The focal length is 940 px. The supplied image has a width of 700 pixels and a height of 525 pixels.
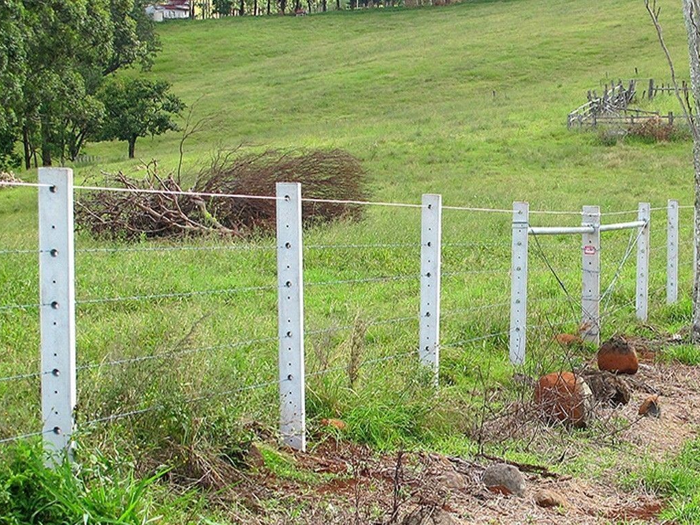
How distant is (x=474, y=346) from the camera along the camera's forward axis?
8.31 metres

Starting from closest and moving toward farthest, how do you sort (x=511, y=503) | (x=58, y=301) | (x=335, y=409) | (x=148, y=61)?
(x=58, y=301), (x=511, y=503), (x=335, y=409), (x=148, y=61)

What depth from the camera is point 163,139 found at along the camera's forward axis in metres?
47.8

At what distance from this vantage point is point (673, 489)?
5113mm

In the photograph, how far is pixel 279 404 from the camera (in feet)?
17.2

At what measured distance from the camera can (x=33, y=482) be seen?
3475mm

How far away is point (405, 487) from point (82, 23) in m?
27.6

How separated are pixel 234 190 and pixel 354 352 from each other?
10.4 meters

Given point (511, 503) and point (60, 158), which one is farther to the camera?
point (60, 158)

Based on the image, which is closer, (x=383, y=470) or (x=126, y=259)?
(x=383, y=470)

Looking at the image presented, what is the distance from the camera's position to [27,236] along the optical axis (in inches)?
592

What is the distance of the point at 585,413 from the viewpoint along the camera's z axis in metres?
6.20

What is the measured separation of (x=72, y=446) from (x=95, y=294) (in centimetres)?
616

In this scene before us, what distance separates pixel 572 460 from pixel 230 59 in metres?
68.2

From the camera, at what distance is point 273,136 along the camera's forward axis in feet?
128

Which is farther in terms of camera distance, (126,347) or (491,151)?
(491,151)

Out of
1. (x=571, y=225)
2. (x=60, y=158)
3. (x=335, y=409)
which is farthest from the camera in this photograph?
(x=60, y=158)

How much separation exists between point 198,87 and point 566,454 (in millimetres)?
56400

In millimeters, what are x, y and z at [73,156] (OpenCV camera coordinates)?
(-12805, -4922, 43411)

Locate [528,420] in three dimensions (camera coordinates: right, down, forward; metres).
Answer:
(1.14, 1.01, 5.96)

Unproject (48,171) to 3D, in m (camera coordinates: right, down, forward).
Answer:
(-1.20, -0.36, 3.74)

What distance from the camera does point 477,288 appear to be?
11.1 metres

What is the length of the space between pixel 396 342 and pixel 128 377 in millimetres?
3986
